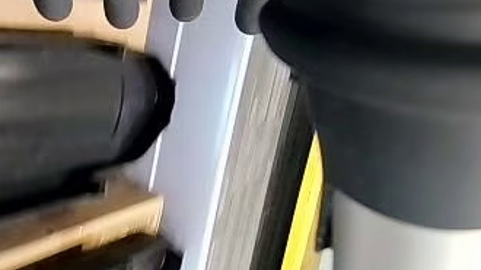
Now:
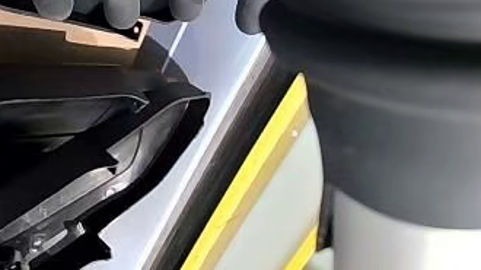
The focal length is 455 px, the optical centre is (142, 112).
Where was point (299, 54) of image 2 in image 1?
on the gripper
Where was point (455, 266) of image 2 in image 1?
on the gripper
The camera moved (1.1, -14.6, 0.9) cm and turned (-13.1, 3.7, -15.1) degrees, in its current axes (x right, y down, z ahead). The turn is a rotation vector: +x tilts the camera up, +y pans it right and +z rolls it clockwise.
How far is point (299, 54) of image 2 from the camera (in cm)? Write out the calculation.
Same point in image 1: it moves with the camera, so can't triangulate
Estimated depth ≈ 6.5 cm
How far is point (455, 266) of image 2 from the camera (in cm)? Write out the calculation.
Same point in image 1: it moves with the camera, so can't triangulate
Estimated depth ≈ 6.4 cm
